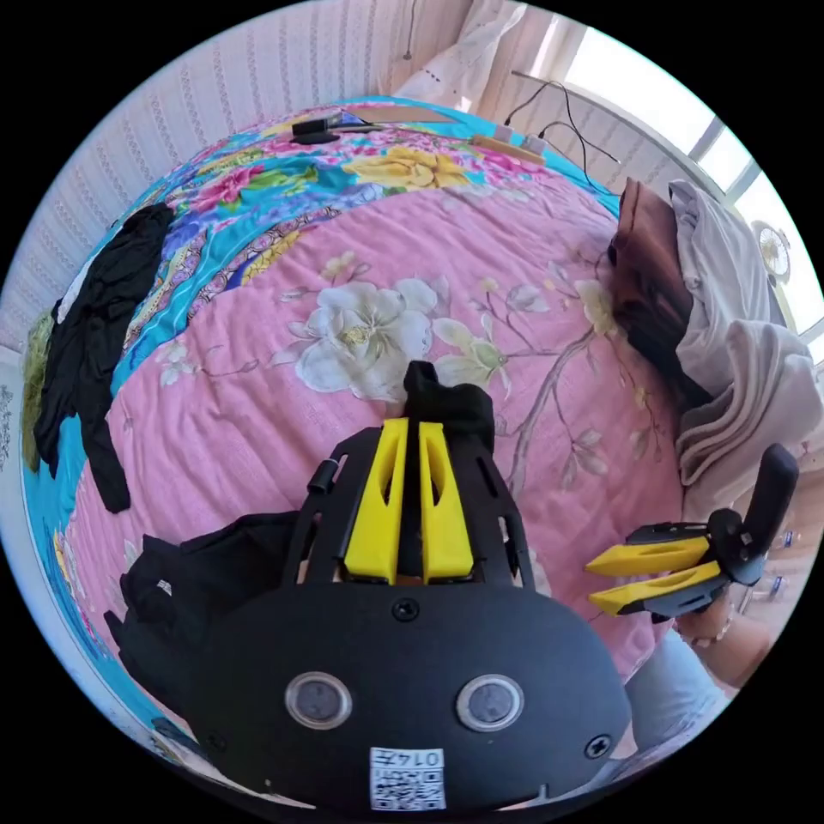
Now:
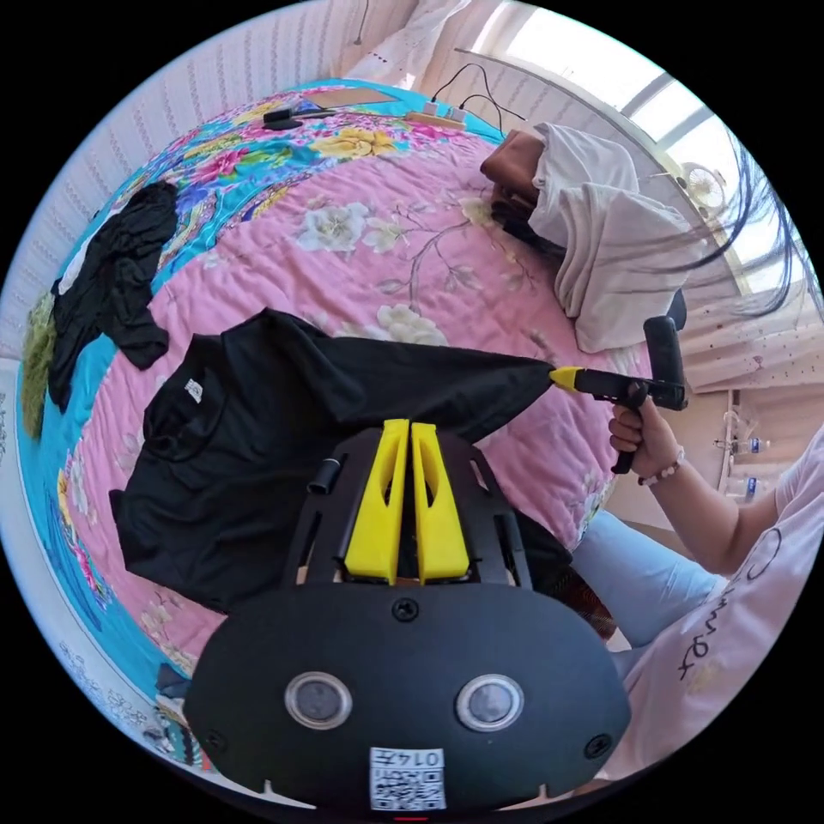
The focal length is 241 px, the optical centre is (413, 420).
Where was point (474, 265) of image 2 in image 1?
[602, 428]
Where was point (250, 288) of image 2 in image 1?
[218, 461]
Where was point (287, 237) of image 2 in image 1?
[278, 352]
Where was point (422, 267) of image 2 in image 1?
[532, 444]
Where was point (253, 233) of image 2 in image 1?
[232, 322]
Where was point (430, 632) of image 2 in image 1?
on the gripper
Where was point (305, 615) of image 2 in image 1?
on the gripper
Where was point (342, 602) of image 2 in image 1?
on the gripper
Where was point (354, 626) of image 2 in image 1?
on the gripper
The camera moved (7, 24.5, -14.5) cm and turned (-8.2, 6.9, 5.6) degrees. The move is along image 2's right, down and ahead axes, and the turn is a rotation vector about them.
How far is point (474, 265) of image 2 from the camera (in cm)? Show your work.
In image 1: (602, 428)
Lens distortion: too large to triangulate
Depth by eye ≈ 39.2 cm
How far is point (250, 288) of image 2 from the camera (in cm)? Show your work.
In image 1: (218, 461)
Lens distortion: too large to triangulate
Depth by eye ≈ 30.4 cm
